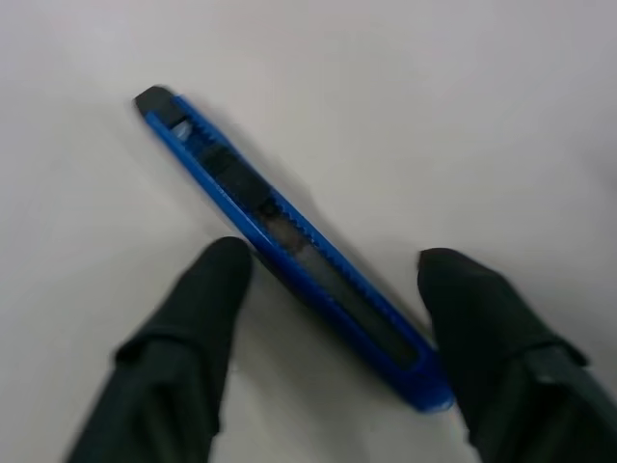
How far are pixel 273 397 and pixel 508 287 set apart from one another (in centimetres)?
5.9

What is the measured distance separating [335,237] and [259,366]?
0.039 metres

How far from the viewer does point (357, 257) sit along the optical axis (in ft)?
0.342

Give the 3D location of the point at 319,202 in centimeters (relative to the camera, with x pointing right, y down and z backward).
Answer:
(0.3, -0.9, -11.1)

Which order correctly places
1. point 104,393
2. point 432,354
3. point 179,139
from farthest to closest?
point 179,139, point 432,354, point 104,393

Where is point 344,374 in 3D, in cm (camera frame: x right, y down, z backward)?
(0.9, 3.5, -9.5)

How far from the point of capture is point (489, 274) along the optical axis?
0.258ft

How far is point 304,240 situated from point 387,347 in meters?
0.034

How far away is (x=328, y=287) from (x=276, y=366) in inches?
0.93

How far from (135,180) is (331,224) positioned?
63mm

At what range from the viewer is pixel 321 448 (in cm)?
8.7

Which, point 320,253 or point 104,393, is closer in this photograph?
point 104,393

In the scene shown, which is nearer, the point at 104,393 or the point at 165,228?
the point at 104,393

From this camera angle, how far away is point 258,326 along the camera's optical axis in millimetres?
99

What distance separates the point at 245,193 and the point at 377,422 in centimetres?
6.8

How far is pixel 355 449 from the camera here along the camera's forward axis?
0.087 meters

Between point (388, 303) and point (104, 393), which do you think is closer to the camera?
point (104, 393)

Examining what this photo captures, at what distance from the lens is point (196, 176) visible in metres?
0.111

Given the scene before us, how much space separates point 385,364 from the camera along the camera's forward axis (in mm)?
90

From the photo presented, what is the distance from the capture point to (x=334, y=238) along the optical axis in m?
0.107

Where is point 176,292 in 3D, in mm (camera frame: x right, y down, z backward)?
(-27, 12, -78)

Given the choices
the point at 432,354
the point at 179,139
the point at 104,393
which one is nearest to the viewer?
the point at 104,393

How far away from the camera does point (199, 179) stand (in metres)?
0.111
